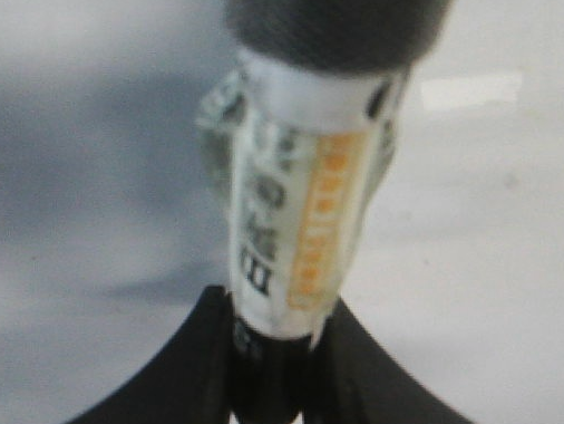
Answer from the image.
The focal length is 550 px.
Prompt: Which of the spot at pixel x=446, y=393 and the spot at pixel x=378, y=208 is at the greater distance from the camera?
Response: The spot at pixel x=446, y=393 is more distant.

Prompt: What distance separates the spot at pixel x=331, y=359 from the camera (centimeters)?
Response: About 8.9 centimeters.

Prompt: Figure out whether the spot at pixel x=419, y=12 or the spot at pixel x=197, y=138 is nearer the camera.
Response: The nearer one is the spot at pixel x=419, y=12.

Prompt: how far away is the spot at pixel x=251, y=387 from the camera in this shot
[centimeters]
Response: Looks like 10.3 centimeters.

Prompt: How far off is the spot at pixel x=349, y=341 from whoever took this picture (centimeters)?
Response: Around 9.5 centimeters.

